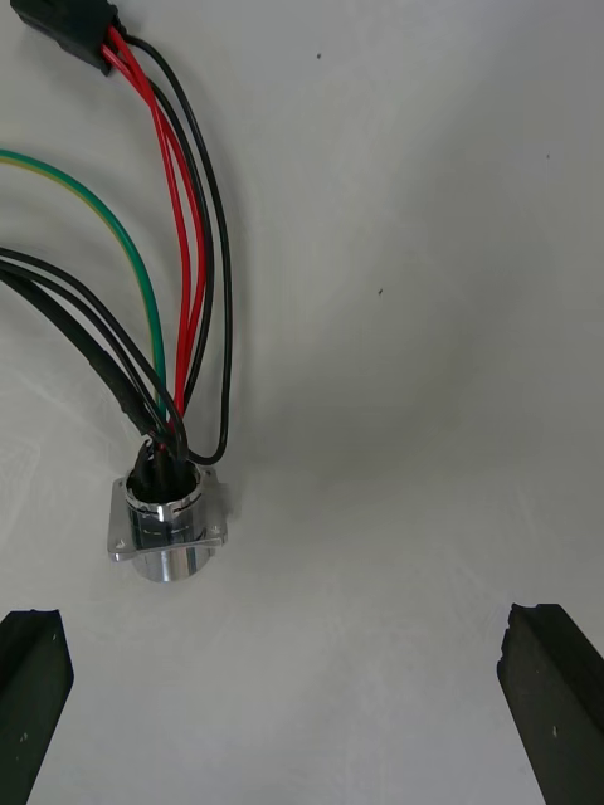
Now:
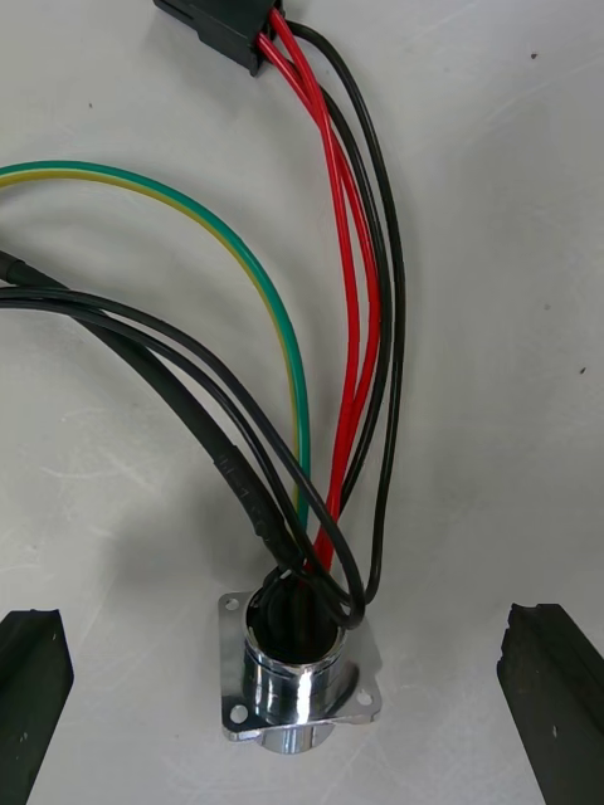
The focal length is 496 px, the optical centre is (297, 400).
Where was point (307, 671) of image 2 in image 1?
[169, 507]
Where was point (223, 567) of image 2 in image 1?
[117, 460]
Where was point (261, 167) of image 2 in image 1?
[117, 146]
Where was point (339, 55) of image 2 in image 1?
[168, 59]
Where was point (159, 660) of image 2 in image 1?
[73, 538]
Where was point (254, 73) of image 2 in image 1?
[107, 74]
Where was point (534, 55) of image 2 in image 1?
[319, 55]
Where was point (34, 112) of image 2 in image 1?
out of view
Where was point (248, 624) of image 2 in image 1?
[128, 487]
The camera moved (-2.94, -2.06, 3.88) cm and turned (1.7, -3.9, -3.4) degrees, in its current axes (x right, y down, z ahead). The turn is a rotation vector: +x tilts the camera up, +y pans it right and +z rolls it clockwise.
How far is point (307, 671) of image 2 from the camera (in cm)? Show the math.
Same point in image 1: (169, 507)
Lens distortion: small
Corrected for the turn = (169, 507) rotated by (-1.7, 3.9, 3.4) degrees = (197, 514)
Parallax in y = 514 − 671 = -157 px
Pixels from centre = 514 − 400 = 114 px
Depth = (focal length × move down − pixels from centre × move ahead) ÷ parallax = (496 × (-2.06) − 114 × 3.88) ÷ (-157) = (-1021.76 − 442.32) ÷ (-157) = -1464.08 ÷ (-157) = 9.3 cm
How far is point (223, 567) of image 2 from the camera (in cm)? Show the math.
Same point in image 1: (117, 460)
Lens distortion: small
Corrected for the turn = (117, 460) rotated by (-1.7, 3.9, 3.4) degrees = (150, 464)
Parallax in y = 464 − 567 = -103 px
Pixels from centre = 464 − 400 = 64 px
Depth = (focal length × move down − pixels from centre × move ahead) ÷ parallax = (496 × (-2.06) − 64 × 3.88) ÷ (-103) = (-1021.76 − 248.32) ÷ (-103) = -1270.08 ÷ (-103) = 12.3 cm
